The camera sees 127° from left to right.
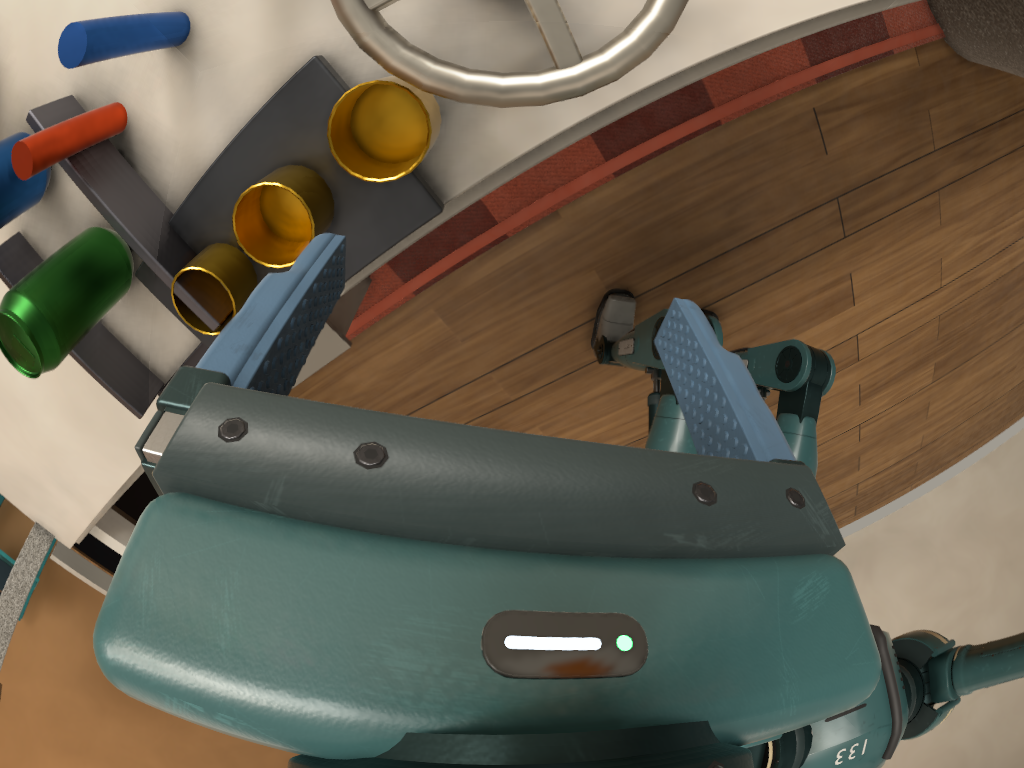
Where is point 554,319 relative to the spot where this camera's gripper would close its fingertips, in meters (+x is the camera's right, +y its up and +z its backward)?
(0.112, 0.138, -1.055)

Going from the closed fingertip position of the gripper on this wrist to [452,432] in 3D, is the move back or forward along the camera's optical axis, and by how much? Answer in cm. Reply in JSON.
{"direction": "back", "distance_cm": 8.3}

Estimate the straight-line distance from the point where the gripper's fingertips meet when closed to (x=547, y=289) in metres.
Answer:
1.020

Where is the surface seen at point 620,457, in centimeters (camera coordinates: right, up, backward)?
(1.7, -1.1, -6.9)

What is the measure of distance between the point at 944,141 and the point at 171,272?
1.663 meters

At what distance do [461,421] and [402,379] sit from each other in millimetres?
240

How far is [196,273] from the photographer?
0.253m

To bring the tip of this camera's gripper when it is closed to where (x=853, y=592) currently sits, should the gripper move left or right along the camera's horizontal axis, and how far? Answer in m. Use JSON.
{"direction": "right", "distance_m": 0.056}

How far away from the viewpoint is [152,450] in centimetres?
6.0

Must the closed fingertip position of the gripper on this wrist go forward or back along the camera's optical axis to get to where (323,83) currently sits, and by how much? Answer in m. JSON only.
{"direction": "forward", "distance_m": 0.047}

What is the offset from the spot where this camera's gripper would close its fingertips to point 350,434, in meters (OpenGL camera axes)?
(-0.022, -0.039, 0.088)

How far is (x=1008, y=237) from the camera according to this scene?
0.909 m

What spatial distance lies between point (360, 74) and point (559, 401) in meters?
1.234

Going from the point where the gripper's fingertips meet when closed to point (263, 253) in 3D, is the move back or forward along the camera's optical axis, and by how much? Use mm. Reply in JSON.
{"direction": "forward", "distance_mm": 87}

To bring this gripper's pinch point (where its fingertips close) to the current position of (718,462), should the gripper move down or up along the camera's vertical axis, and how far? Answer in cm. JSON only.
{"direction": "down", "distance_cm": 4.5}

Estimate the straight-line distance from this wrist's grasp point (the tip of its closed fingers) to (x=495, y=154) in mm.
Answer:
137

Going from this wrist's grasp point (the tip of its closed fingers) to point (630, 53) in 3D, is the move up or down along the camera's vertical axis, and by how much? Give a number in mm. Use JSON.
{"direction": "up", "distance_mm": 102}

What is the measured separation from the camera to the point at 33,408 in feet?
1.237

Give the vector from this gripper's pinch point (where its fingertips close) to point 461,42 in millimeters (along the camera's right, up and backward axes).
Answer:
(-27, 150, -49)

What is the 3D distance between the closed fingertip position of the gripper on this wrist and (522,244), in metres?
0.962
